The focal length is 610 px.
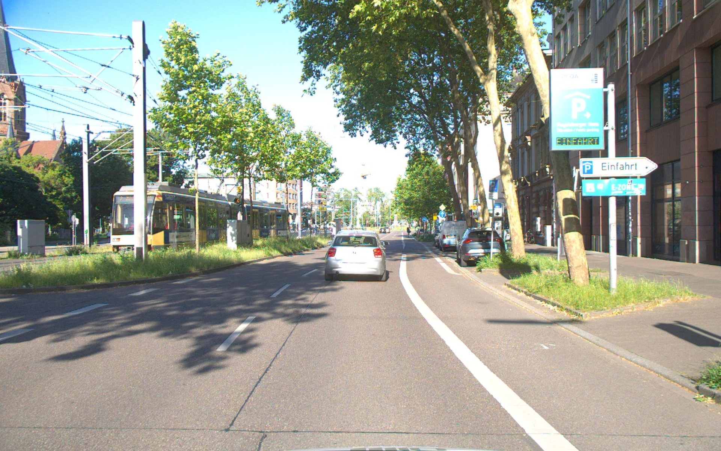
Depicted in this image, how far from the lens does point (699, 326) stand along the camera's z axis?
9.00 m

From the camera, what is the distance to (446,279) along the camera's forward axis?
1814 cm

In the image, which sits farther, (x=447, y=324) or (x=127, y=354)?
(x=447, y=324)

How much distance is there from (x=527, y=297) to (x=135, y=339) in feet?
27.9

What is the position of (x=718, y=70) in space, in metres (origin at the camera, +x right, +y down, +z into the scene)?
(12.55, -5.14, 21.60)

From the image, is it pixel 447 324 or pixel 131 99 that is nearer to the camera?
pixel 447 324

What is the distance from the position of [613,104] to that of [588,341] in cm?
2614

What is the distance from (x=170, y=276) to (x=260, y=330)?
9136 mm

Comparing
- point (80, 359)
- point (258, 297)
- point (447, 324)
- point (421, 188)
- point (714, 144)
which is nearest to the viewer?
point (80, 359)

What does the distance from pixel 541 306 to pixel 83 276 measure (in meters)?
10.9

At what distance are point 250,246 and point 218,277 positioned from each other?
14.1 meters

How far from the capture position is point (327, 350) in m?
7.48

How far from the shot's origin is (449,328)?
9.30 metres

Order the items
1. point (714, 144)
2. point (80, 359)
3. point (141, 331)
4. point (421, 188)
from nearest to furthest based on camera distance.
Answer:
point (80, 359) < point (141, 331) < point (714, 144) < point (421, 188)

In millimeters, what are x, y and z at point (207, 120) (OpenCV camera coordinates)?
(-5636, -3424, 21464)

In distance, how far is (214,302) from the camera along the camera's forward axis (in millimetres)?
12102

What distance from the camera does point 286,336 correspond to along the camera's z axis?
848 cm

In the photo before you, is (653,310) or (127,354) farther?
(653,310)

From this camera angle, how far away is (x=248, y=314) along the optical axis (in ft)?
34.2

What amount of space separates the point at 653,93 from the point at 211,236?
24034mm

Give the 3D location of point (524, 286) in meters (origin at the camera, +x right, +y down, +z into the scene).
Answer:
(3.79, 1.49, 14.57)

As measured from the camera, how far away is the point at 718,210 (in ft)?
70.3

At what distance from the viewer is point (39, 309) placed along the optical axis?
10.9 meters
